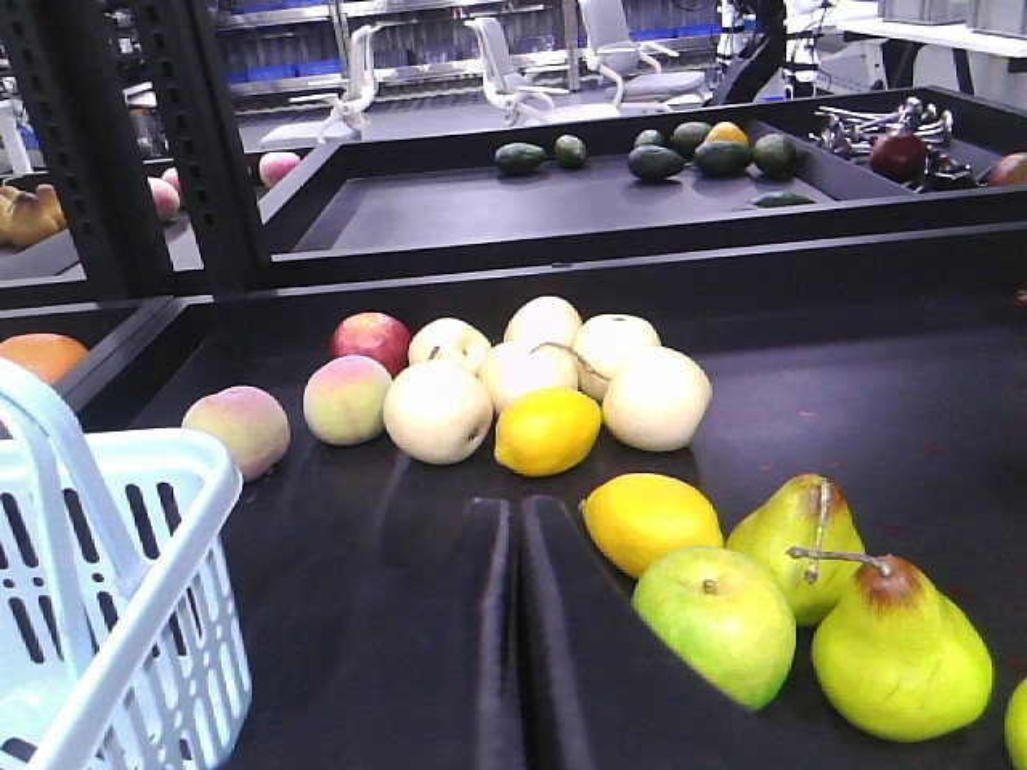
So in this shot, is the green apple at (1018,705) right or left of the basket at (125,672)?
Right
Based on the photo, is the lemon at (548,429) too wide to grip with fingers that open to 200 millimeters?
No
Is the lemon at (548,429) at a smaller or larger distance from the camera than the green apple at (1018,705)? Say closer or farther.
Farther
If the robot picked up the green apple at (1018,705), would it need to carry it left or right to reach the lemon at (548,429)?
Left
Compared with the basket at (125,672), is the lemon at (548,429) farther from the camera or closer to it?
Farther
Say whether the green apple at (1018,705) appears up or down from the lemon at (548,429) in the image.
Down
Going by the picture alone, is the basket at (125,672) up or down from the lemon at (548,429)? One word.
Down
